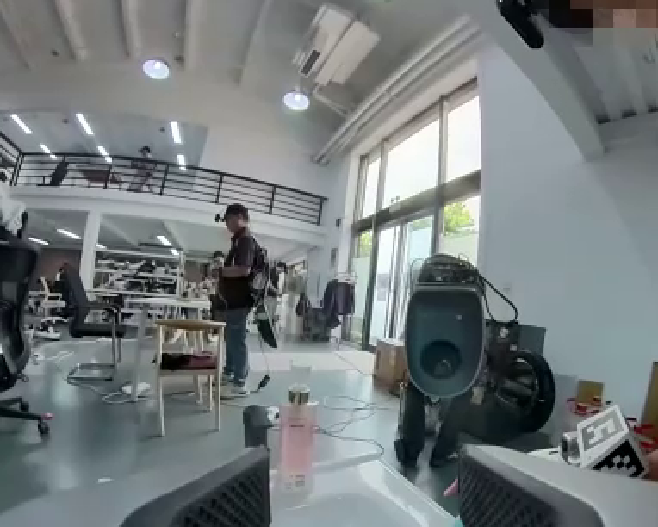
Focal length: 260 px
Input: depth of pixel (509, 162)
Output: Maybe 2.60 m.
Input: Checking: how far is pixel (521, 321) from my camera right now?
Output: Maybe 2.12 m.
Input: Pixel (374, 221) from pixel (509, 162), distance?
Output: The distance is about 3.29 m.
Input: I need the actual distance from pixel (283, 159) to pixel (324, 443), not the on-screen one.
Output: That's roughly 7.46 m.
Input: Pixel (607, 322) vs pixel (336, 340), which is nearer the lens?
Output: Should be pixel (607, 322).
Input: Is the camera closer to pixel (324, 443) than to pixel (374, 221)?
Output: yes
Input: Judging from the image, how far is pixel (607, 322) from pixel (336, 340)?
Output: About 5.40 m.
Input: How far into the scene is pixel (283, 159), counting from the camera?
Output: 7.53 m or so.
